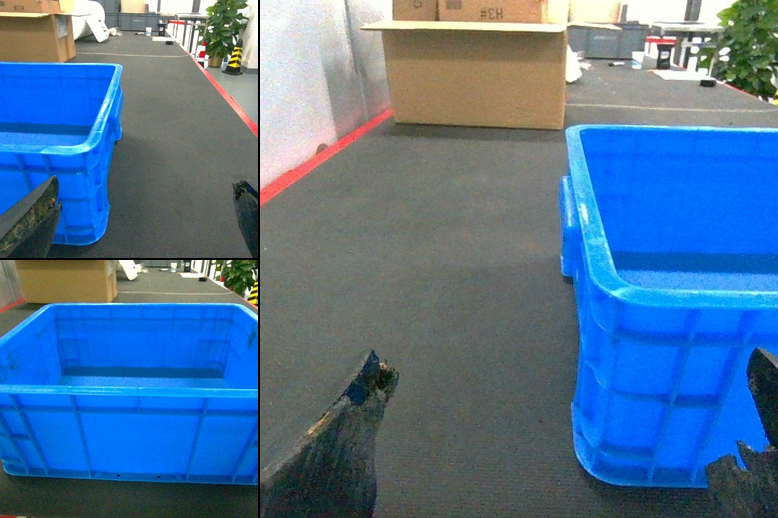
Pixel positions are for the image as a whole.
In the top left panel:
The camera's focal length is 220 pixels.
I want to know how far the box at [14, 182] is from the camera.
22.9 centimetres, roughly.
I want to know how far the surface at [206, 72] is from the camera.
109.6 centimetres, roughly.
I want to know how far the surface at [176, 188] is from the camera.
38.6 centimetres, roughly.
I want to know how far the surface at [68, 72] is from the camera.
47.9 centimetres, roughly.
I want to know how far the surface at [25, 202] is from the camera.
7.7 centimetres, roughly.
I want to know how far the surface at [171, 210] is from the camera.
34.3 centimetres, roughly.
